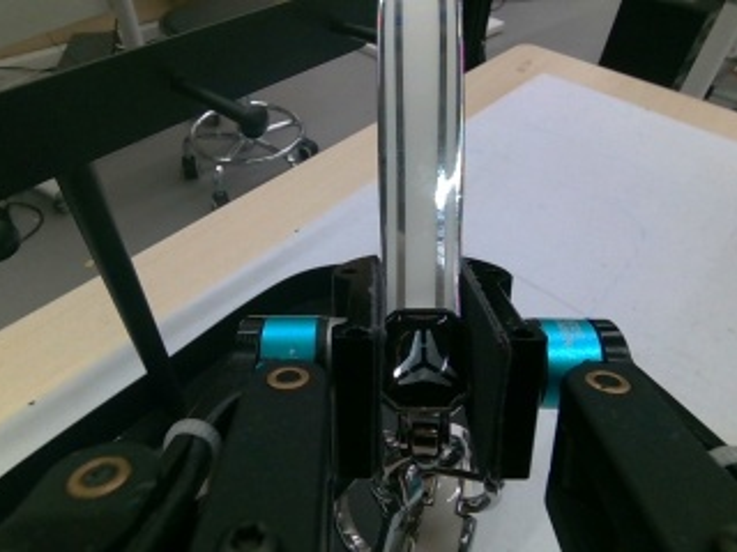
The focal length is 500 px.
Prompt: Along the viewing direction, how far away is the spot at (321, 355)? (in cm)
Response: 8.2 centimetres.

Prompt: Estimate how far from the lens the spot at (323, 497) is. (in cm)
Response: 5.1 centimetres.

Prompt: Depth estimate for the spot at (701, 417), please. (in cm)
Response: 28.5 centimetres.

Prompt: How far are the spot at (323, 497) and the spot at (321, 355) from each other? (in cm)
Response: 3.2 centimetres.

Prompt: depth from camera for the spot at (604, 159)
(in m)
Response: 0.466 metres.

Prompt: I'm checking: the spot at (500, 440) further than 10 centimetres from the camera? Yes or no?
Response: No.

